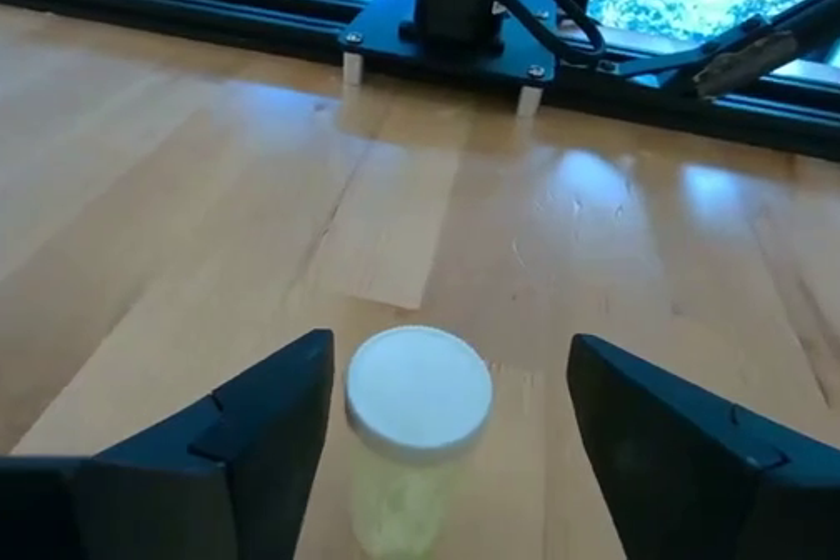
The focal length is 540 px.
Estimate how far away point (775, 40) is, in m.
0.28
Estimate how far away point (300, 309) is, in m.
0.19
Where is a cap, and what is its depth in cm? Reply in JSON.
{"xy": [420, 384], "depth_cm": 9.7}
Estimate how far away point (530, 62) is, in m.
0.31
